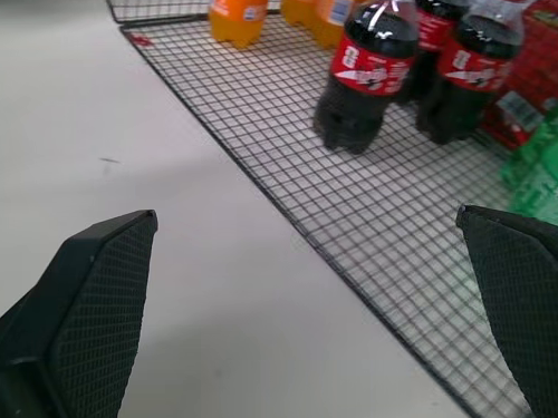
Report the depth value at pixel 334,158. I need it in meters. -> Around 0.386 meters.
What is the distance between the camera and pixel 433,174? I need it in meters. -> Around 0.410 meters.
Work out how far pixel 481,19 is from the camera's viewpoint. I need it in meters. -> Around 0.365 meters.
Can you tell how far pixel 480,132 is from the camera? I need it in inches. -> Around 18.2 inches.
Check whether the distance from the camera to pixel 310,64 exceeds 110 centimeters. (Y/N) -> N.
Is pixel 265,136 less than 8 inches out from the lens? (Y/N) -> N.
